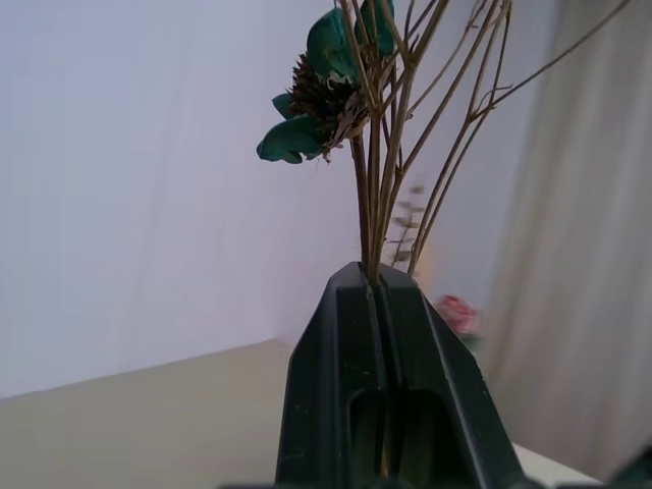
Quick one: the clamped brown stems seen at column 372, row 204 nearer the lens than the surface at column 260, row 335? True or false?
True.
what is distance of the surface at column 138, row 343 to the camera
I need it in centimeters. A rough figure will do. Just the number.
64
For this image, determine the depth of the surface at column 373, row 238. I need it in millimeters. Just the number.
94
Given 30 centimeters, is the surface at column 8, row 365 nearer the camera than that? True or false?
False.
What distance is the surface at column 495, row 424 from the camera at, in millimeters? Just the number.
64
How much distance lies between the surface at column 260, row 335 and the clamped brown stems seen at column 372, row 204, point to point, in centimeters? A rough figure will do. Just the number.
77
